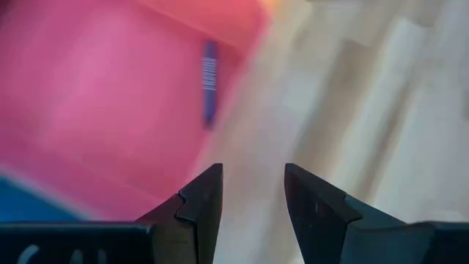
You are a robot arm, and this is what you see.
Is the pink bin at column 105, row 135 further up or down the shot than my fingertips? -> up
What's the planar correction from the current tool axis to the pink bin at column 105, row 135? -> left: 0.135 m and down: 0.022 m
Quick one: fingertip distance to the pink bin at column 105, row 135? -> 0.178 m
